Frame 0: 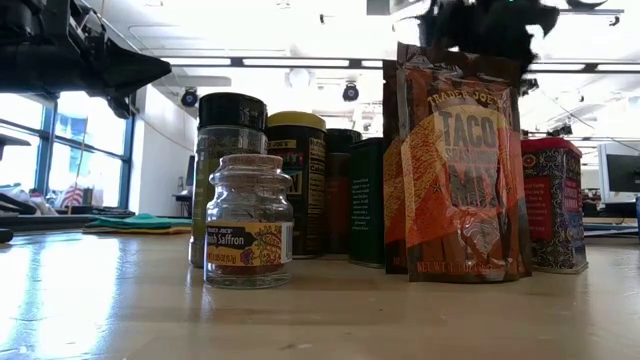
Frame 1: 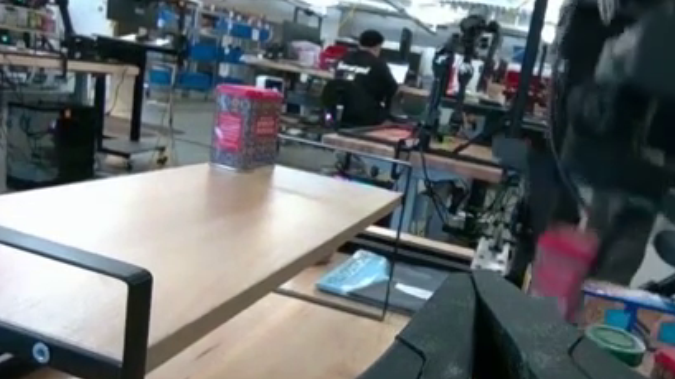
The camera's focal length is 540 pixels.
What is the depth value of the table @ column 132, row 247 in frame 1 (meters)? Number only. 0.32
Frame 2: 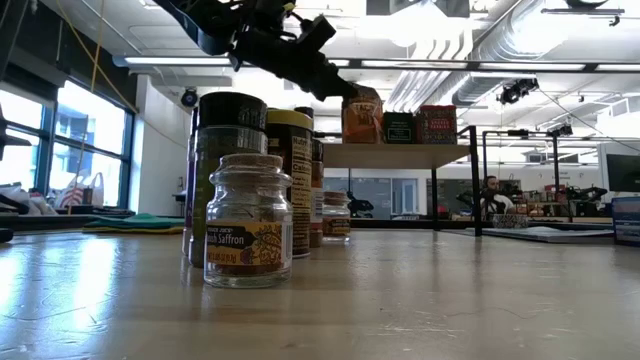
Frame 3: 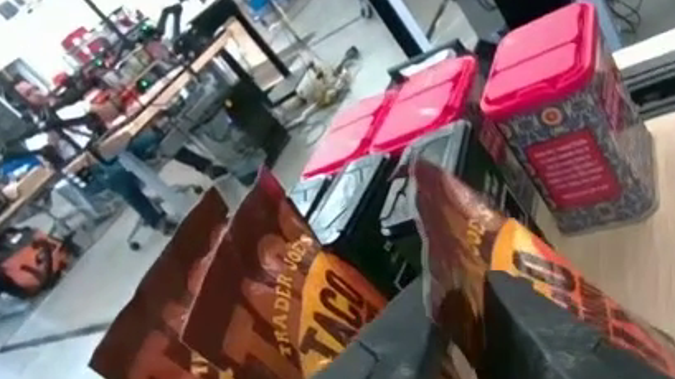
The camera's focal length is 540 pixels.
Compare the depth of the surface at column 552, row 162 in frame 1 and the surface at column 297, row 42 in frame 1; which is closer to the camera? surface at column 552, row 162 in frame 1
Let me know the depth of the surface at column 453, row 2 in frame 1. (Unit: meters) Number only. 4.25
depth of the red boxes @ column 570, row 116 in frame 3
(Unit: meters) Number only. 0.19
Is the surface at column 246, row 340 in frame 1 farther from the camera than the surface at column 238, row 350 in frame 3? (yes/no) yes
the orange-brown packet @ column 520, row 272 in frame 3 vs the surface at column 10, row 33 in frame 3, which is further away surface at column 10, row 33 in frame 3
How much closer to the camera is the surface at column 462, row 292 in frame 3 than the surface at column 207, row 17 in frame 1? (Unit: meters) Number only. 4.57
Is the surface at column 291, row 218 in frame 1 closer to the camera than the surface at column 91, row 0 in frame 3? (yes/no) yes
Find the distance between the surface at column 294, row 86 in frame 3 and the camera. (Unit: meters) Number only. 4.14
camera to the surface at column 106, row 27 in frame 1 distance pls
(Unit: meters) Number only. 4.24
